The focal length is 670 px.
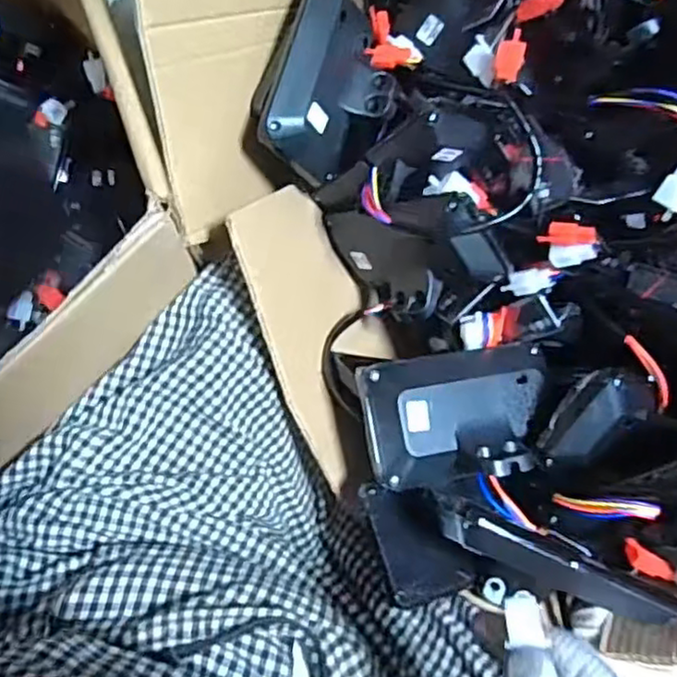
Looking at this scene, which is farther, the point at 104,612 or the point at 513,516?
the point at 513,516

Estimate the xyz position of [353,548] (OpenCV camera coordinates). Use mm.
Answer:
(11, 165, 543)

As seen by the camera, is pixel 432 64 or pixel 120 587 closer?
pixel 120 587

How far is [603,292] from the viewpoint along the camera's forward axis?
53.5 cm

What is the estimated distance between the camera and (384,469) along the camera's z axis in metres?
0.499

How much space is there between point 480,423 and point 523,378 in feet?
0.190

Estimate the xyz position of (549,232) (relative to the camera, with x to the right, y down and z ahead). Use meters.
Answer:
(0.155, -0.079, 0.503)

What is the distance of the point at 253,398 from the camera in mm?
517

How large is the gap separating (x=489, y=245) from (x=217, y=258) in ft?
0.713

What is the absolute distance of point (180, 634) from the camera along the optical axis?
383 mm

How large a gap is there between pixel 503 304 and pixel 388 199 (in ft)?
0.410

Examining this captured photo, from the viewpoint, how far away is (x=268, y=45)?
0.549 m

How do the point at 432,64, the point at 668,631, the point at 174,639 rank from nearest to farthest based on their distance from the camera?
the point at 174,639
the point at 668,631
the point at 432,64

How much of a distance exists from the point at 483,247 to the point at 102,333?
394 mm

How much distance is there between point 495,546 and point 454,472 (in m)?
0.066

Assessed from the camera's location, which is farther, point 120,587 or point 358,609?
point 358,609

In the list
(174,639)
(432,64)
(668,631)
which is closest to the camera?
(174,639)

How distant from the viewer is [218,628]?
389 millimetres

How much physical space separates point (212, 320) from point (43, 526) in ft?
0.602

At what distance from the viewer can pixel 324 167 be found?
21.70 inches

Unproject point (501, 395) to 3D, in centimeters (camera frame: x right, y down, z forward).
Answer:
(12.2, 4.2, 52.0)

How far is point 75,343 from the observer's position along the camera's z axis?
2.188ft

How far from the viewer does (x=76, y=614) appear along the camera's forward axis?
1.298 ft
